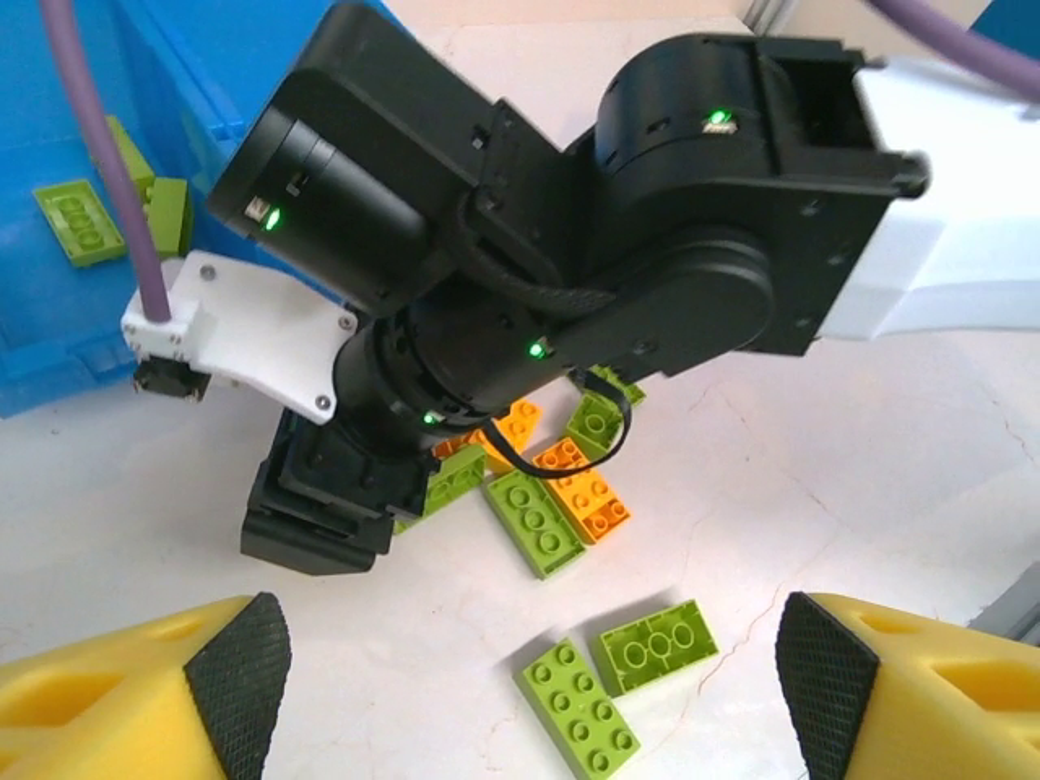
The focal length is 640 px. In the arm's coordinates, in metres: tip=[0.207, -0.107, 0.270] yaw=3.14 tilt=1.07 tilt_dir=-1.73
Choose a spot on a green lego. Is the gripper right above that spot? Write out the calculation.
Green lego: pixel (525, 507)
Going straight down, the gripper lands at: (387, 763)
Offset right in the picture ≈ 0.066 m
Offset up in the picture ≈ 0.133 m
Picture right, in the arm's axes = (cos(yaw), sin(yaw)) = (cos(3.14), sin(3.14)) = (-1.000, 0.002)
Picture up, in the arm's axes = (-sin(yaw), cos(yaw)) = (-0.002, -1.000)
Move = offset right × picture right + offset up × picture up = 0.066 × (-1.000, 0.002) + 0.133 × (-0.002, -1.000) = (-0.066, -0.133) m
New position = tip + move = (0.207, -0.107) + (-0.066, -0.133) = (0.141, -0.240) m
Distance to move = √((-0.066)² + (-0.133)²) = 0.148 m
Lined up (within 0.02 m)? 0.148 ≥ 0.02, so no
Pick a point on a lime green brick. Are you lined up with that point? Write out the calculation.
Lime green brick: pixel (593, 426)
Going straight down, the gripper lands at: (387, 763)
Offset right in the picture ≈ 0.112 m
Offset up in the picture ≈ 0.194 m
Picture right, in the arm's axes = (cos(yaw), sin(yaw)) = (cos(3.14), sin(3.14)) = (-1.000, 0.002)
Picture up, in the arm's axes = (-sin(yaw), cos(yaw)) = (-0.002, -1.000)
Move = offset right × picture right + offset up × picture up = 0.112 × (-1.000, 0.002) + 0.194 × (-0.002, -1.000) = (-0.112, -0.194) m
New position = tip + move = (0.207, -0.107) + (-0.112, -0.194) = (0.095, -0.301) m
Distance to move = √((-0.112)² + (-0.194)²) = 0.224 m
Lined up (within 0.02 m)? 0.224 ≥ 0.02, so no
